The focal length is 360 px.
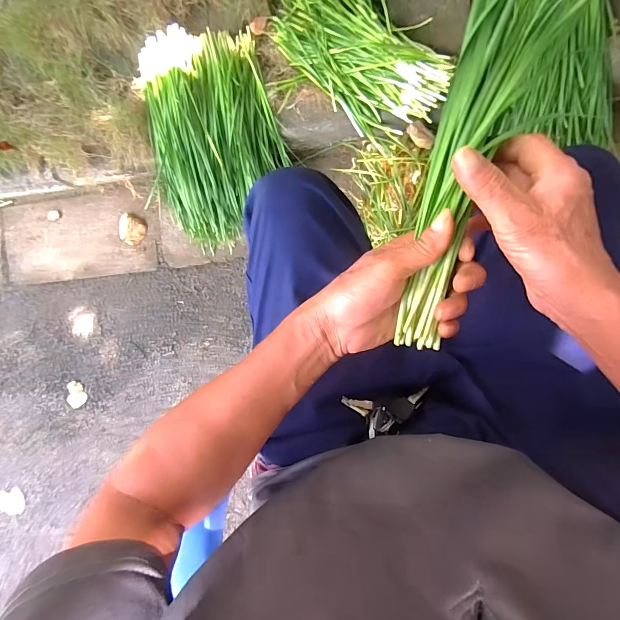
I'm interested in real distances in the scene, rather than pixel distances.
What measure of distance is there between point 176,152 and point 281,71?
0.297 m

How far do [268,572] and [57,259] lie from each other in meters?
1.106

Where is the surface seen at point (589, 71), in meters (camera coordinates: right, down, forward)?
(0.541, -0.461, 0.706)

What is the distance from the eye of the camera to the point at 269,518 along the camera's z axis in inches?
10.43

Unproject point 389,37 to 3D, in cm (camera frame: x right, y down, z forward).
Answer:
(15.9, -54.7, 73.2)

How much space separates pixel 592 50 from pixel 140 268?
1119 millimetres

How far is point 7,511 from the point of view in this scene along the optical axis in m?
1.051

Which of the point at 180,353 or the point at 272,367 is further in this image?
the point at 180,353

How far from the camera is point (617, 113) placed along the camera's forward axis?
750mm

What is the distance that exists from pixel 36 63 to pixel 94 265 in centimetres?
50.0

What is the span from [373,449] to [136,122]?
2.898 feet

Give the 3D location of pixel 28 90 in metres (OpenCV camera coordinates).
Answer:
(-0.697, -0.543, 0.904)

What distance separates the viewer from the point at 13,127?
88.5 centimetres

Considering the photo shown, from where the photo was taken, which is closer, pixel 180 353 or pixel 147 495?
pixel 147 495

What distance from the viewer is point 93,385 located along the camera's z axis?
1013 millimetres

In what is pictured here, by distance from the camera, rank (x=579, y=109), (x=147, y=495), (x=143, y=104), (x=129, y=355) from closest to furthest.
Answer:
(x=147, y=495)
(x=579, y=109)
(x=143, y=104)
(x=129, y=355)

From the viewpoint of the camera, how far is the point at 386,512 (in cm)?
26.7

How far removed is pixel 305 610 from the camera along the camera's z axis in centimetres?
19.8

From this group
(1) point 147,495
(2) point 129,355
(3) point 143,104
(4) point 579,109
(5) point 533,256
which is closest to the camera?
(5) point 533,256

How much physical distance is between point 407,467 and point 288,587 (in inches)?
5.19

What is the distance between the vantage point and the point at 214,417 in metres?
0.289

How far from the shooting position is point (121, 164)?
2.957ft
